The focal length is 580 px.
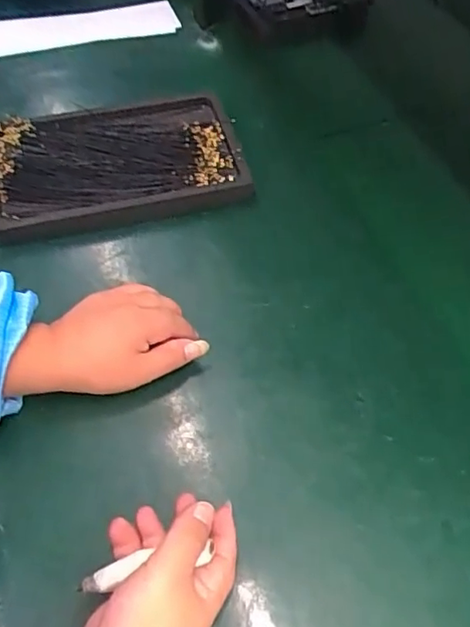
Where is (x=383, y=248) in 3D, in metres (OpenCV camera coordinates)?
(0.138, -0.061, 0.545)

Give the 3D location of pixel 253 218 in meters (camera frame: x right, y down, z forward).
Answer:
(0.017, -0.090, 0.549)

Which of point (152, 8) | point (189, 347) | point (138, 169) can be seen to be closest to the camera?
point (189, 347)

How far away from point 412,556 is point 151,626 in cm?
18.1

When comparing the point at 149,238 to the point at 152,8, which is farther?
the point at 152,8

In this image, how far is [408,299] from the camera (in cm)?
51.3

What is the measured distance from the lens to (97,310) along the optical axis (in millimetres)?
437

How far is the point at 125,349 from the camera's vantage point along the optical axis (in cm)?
43.0

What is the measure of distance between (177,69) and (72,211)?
276 millimetres

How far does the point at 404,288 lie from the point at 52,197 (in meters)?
0.338

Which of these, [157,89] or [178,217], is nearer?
[178,217]

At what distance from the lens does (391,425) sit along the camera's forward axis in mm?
442

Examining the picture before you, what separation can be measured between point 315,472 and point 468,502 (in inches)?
4.20

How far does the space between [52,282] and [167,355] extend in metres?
0.155

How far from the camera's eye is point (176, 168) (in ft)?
1.874

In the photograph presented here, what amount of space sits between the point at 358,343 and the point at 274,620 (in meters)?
0.218

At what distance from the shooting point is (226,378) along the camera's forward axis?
45.9 cm

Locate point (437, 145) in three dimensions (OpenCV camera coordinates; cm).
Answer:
(23.6, -19.5, 68.1)

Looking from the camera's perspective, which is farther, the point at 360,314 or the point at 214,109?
the point at 214,109

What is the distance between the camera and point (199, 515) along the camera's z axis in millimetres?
347

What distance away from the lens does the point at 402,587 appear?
14.92 inches

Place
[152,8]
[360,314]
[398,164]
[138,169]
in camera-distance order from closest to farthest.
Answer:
1. [360,314]
2. [138,169]
3. [398,164]
4. [152,8]

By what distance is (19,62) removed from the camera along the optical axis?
686 mm
